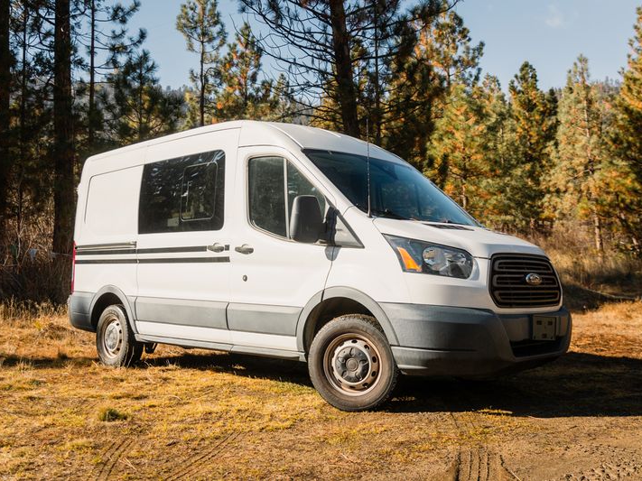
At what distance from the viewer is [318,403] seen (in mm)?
5176

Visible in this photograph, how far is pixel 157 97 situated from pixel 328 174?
13.5m

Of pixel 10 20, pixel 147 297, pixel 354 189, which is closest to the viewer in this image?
pixel 354 189

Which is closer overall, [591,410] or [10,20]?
[591,410]

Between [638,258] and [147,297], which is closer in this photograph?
[147,297]

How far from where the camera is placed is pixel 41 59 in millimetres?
14566

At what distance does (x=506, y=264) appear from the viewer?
4.74m

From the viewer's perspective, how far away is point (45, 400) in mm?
5465

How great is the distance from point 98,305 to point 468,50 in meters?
30.3

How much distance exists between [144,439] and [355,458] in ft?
5.04

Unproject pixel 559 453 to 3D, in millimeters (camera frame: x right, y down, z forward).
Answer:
(1456, 1302, 3757)

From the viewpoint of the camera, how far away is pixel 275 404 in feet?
17.1

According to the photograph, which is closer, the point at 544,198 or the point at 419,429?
the point at 419,429

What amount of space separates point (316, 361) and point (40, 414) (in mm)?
2285

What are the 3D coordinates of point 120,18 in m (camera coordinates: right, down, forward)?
(-5.43, -6.02, 16.51)

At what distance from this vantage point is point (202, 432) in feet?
14.4

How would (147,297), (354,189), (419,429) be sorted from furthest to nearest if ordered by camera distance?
1. (147,297)
2. (354,189)
3. (419,429)

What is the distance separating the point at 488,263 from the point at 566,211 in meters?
29.4

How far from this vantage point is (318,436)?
13.9 ft

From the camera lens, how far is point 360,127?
12.8 meters

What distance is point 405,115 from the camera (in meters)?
12.9

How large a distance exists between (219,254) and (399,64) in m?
8.30

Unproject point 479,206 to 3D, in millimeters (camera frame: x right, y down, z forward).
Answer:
(7828, -1701, 30413)
